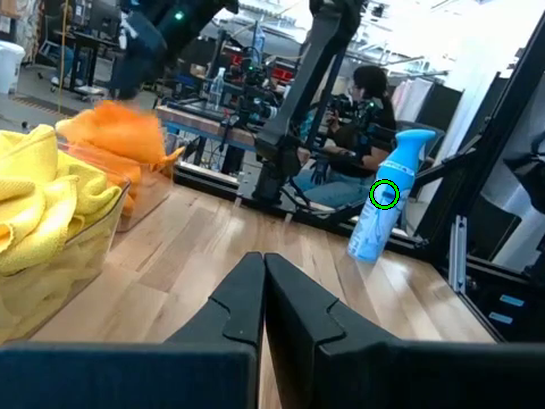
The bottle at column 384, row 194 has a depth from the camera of sixty-two centimetres.
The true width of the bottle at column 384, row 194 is six centimetres.
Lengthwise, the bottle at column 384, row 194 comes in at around twenty-four centimetres.
